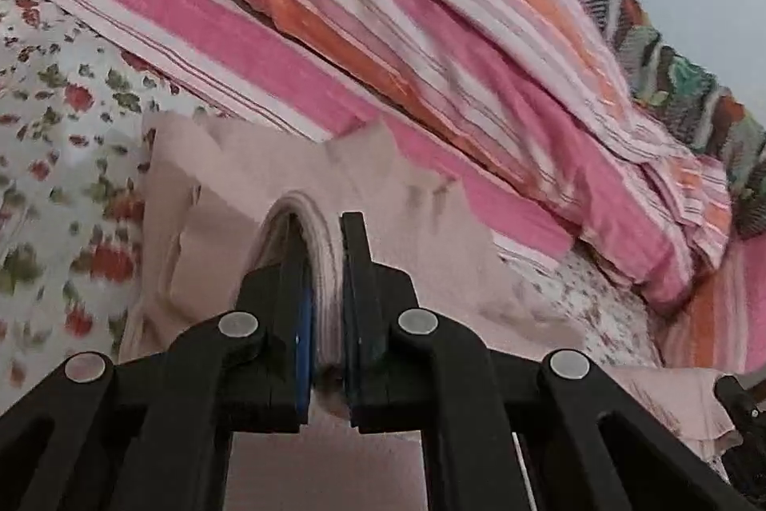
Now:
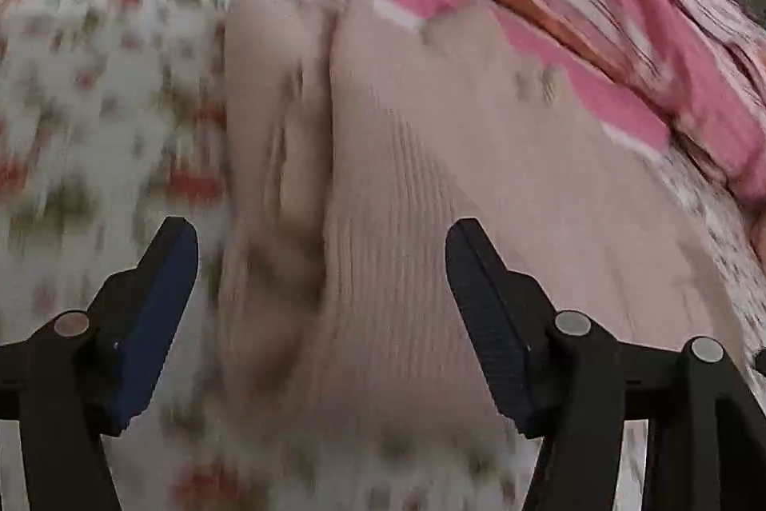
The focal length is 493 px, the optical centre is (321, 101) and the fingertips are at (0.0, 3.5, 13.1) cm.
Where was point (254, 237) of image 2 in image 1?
[149, 310]
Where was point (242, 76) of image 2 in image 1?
[159, 181]
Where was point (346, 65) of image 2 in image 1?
[242, 175]
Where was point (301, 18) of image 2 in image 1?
[216, 132]
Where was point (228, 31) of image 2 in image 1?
[157, 136]
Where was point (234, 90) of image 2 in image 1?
[154, 188]
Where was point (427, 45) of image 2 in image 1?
[329, 158]
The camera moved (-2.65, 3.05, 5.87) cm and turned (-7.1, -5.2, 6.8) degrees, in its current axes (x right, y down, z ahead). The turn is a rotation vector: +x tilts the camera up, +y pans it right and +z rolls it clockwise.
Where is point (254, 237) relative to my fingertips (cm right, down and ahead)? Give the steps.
Match in image 1: (149, 310)
Lens distortion: too large to triangulate
Estimated depth ~ 16.2 cm
Right of the camera ~ -2.3 cm
Down from the camera ~ 4.6 cm
From the fingertips = (right, down, depth) - fingertips = (-2.3, 4.6, 16.2) - (0.0, 3.5, 13.1) = (-2.3, 1.1, 3.1) cm
If I closed now, would that point be between the fingertips? no
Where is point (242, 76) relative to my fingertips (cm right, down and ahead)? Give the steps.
Match in image 1: (159, 181)
Lens distortion: too large to triangulate
Estimated depth ~ 20.3 cm
Right of the camera = (x - centre x) * depth / focal length = (242 - 321) * 20.3 / 493 = -3.3 cm
Down from the camera = (y - centre y) * depth / focal length = (76 - 101) * 20.3 / 493 = -1.0 cm
From the fingertips = (right, down, depth) - fingertips = (-3.3, -1.0, 20.3) - (0.0, 3.5, 13.1) = (-3.3, -4.5, 7.2) cm
If I closed now, would that point be between the fingertips? no
